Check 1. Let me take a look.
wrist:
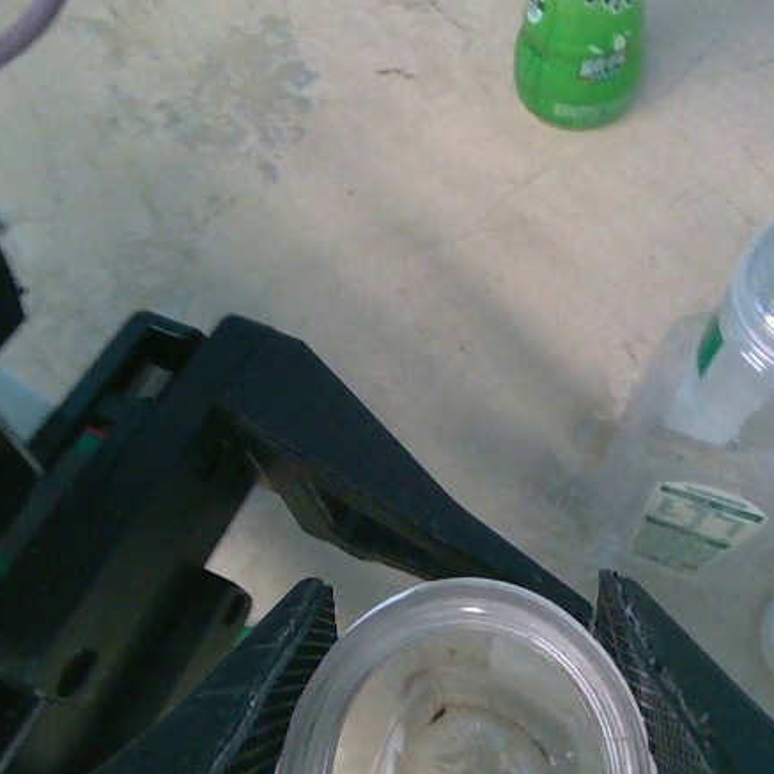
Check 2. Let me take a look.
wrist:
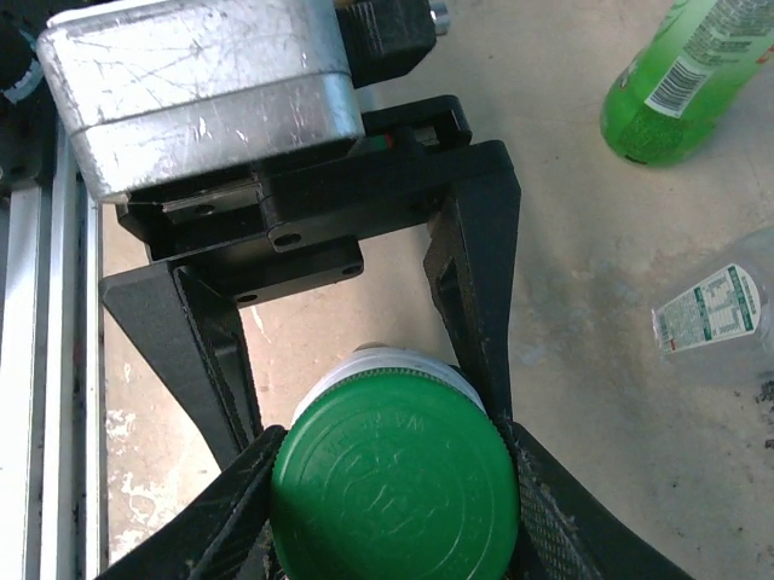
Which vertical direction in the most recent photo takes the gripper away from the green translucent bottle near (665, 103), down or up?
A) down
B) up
A
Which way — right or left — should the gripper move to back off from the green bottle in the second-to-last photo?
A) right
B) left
B
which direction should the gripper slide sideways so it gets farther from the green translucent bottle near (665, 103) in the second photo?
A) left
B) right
A
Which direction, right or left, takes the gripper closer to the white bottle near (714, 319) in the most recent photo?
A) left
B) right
B
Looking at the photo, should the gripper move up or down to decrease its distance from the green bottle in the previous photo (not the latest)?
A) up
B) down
A
